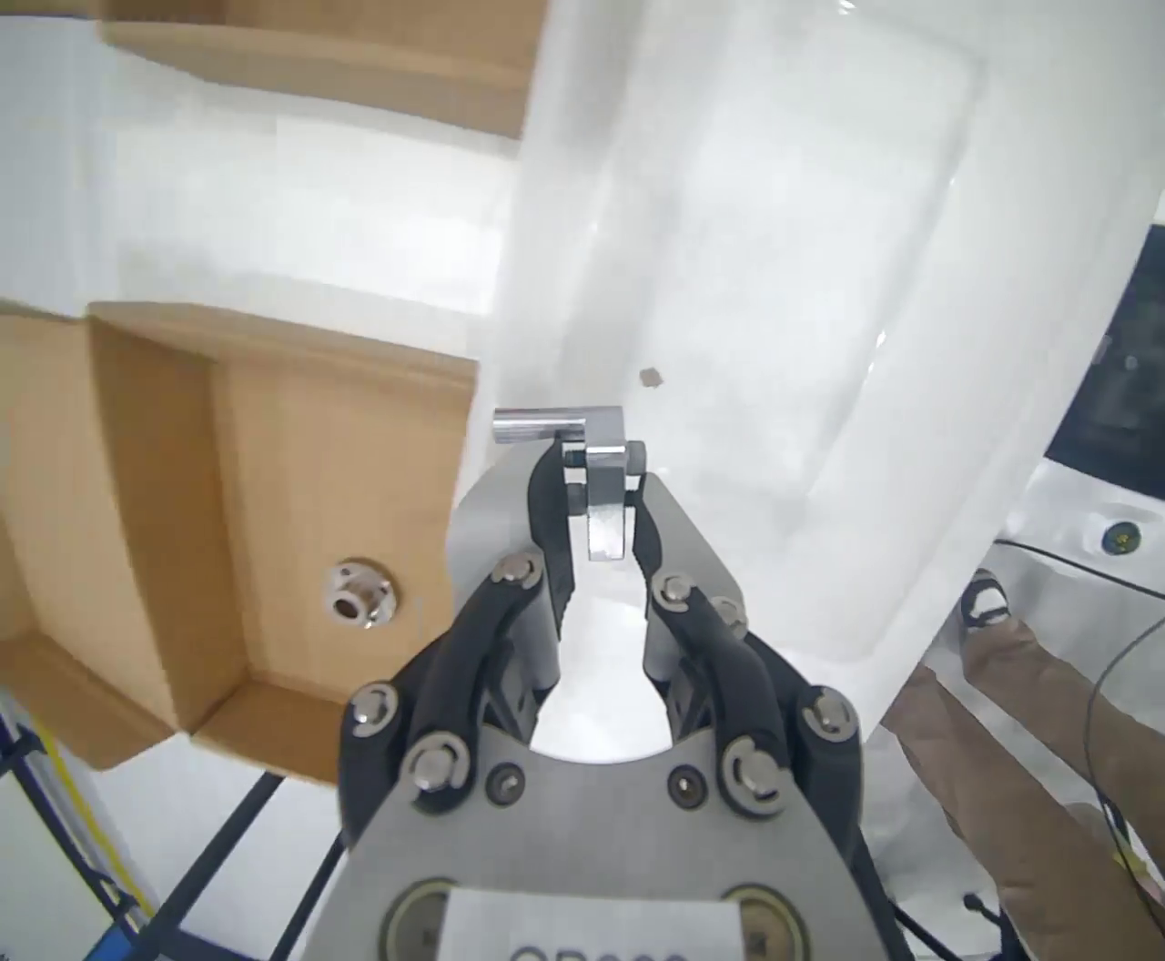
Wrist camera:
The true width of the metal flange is 5.3cm.
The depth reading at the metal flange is 31.5cm.
